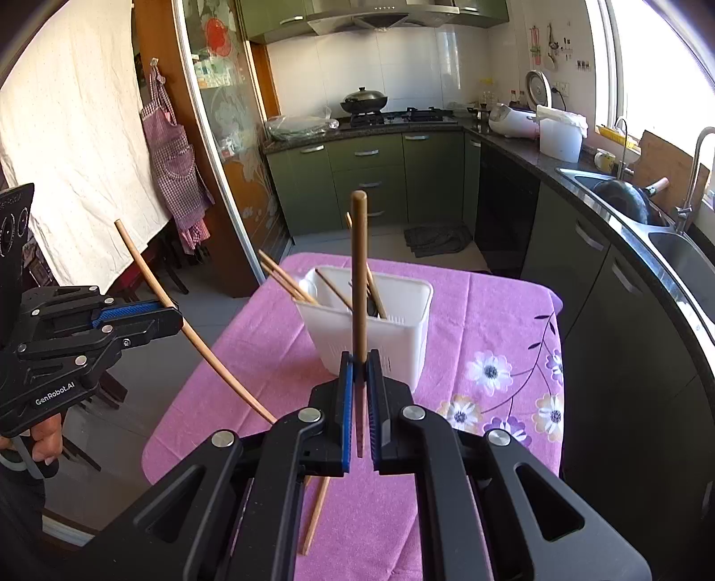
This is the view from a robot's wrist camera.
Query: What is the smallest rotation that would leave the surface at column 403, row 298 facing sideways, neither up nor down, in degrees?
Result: 17°
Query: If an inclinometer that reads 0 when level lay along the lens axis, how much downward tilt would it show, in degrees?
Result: 42°
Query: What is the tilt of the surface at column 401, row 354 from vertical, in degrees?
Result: 2°
